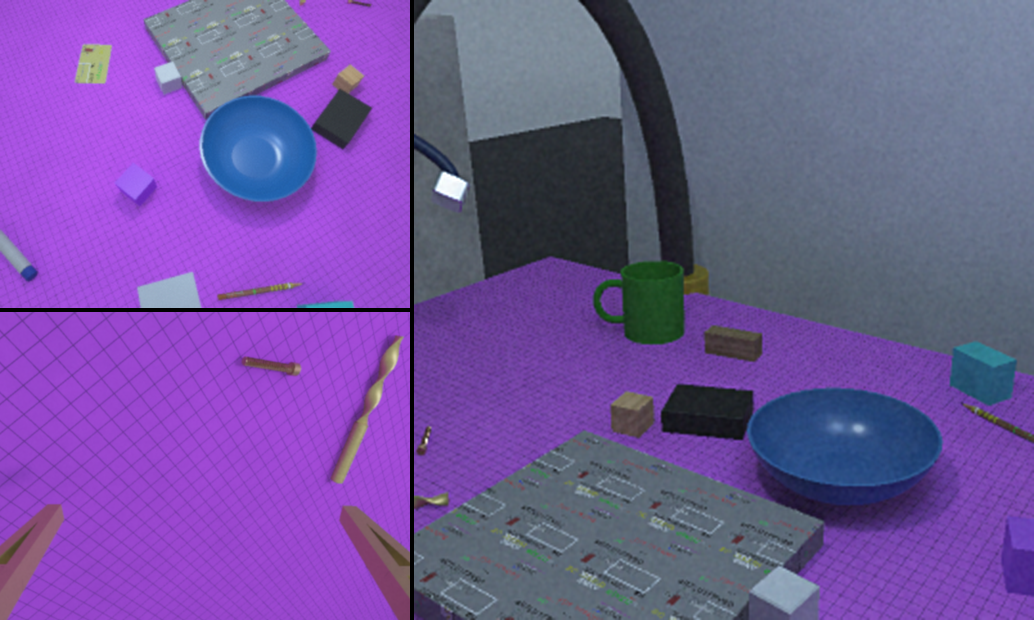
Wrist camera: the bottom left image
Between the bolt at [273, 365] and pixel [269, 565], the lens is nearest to the bolt at [273, 365].
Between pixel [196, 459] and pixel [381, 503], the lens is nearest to pixel [196, 459].
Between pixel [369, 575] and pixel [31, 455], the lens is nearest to pixel [31, 455].
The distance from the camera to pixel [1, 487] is 197 mm.
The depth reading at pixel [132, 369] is 199 mm.
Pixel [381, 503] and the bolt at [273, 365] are 234 mm apart.
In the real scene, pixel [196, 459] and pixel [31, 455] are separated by 107 mm, point to point.
